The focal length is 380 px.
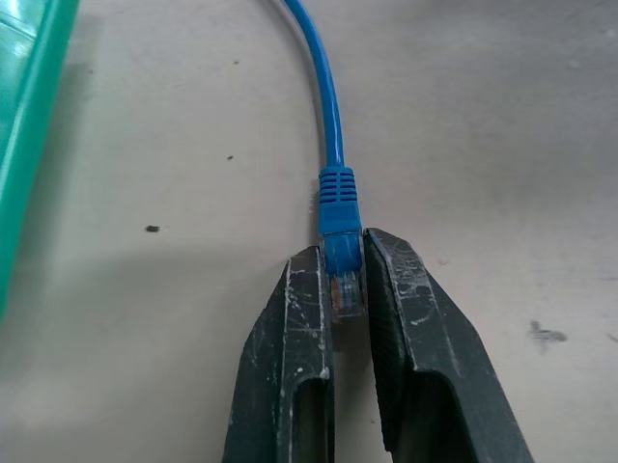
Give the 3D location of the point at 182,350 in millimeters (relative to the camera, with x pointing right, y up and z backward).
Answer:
(-31, -29, -94)

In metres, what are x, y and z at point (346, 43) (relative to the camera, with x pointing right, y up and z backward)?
(0.013, 0.065, -0.130)

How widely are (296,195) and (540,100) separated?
81 millimetres

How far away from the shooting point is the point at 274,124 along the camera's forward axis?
120 mm

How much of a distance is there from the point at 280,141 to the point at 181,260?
0.047m

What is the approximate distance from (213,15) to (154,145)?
0.060m

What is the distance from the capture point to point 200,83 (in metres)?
0.130

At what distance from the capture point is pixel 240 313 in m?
0.095

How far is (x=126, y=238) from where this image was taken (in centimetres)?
10.8

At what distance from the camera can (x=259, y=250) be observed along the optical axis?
0.103 meters

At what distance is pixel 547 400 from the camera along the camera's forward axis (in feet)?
0.275

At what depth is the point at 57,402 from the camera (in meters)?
0.091

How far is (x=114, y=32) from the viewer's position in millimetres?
143

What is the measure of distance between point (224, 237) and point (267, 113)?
1.75 inches

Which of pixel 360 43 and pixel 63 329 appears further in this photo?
pixel 360 43

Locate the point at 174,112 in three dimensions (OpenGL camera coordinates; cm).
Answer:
(-4.5, 4.0, -12.6)

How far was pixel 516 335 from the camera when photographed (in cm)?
9.1

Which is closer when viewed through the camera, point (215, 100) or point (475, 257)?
point (475, 257)

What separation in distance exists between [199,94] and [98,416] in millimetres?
100

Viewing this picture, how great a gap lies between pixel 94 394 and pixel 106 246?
1.55 inches
